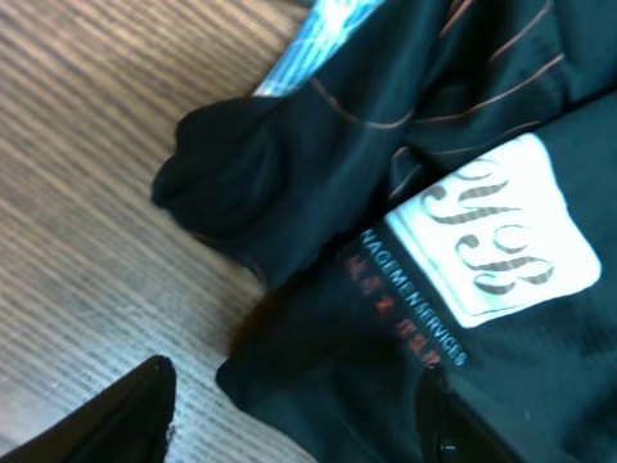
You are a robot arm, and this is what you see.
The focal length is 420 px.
I'd like to know the distance between pixel x=608, y=234 and pixel x=324, y=279.
A. 143 mm B. 70 mm
B. 70 mm
Estimate how far from the lens pixel x=324, y=279 is.
A. 331 mm B. 187 mm C. 106 mm D. 60 mm
C. 106 mm
how far away is pixel x=345, y=142 from the camera in this shot
A. 94 mm B. 47 mm
A. 94 mm
What is the depth value of pixel x=41, y=226?
A. 193 mm B. 115 mm
B. 115 mm
